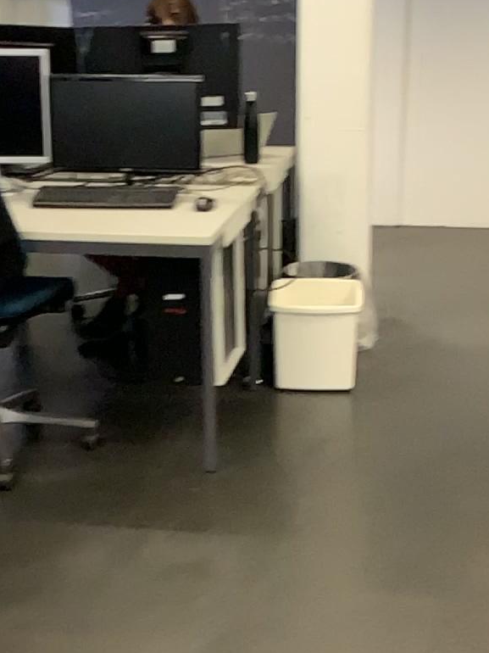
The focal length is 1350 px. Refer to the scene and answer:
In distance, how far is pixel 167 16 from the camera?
4679 millimetres

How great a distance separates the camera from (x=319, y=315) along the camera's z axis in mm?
4754

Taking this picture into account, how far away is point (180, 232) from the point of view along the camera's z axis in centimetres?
405

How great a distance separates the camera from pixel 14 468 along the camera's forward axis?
400cm

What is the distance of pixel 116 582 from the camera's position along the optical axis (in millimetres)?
3376

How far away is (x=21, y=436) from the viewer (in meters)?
4.11

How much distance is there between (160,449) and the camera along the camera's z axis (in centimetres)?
422

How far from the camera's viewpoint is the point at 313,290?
4.80m

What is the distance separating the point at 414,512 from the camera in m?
3.76
